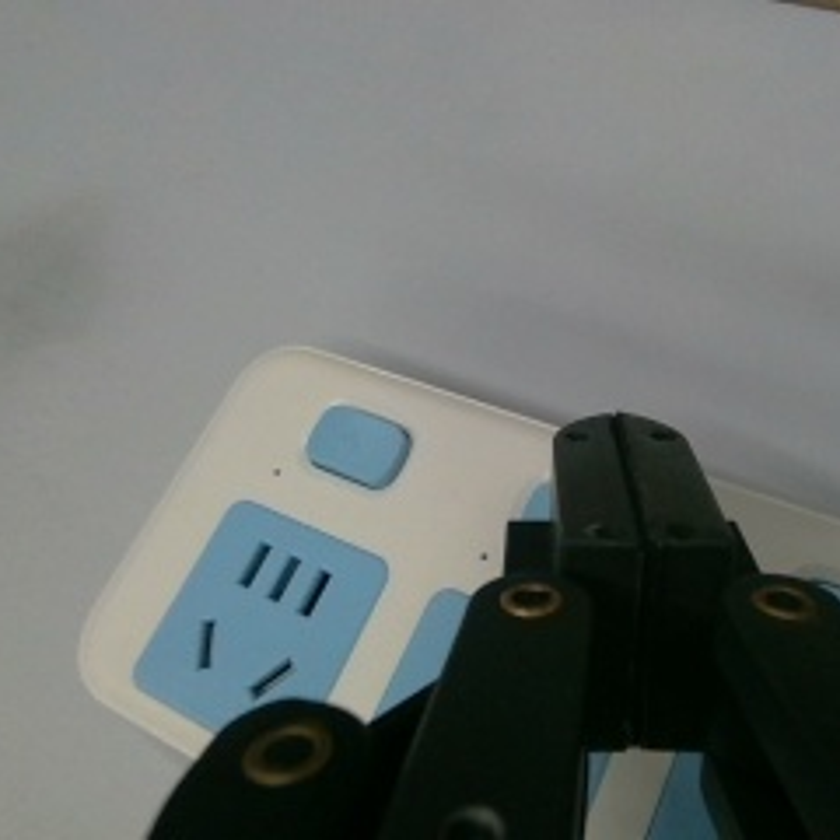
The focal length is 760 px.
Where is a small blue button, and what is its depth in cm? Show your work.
Position in the image: (358, 442)
Edge pixels: (346, 478), (372, 413)
Span in pixels = √((372 - 346)² + (478 - 413)²) = 70 px
True span ≈ 1.2 cm
Distance from the camera = focal length × true span / span in pixels = 760 × 1.2 / 70 = 13.0 cm
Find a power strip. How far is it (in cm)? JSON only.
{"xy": [316, 551], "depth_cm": 12.6}
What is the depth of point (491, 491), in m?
0.12
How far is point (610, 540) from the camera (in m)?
0.07
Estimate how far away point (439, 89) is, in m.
0.21
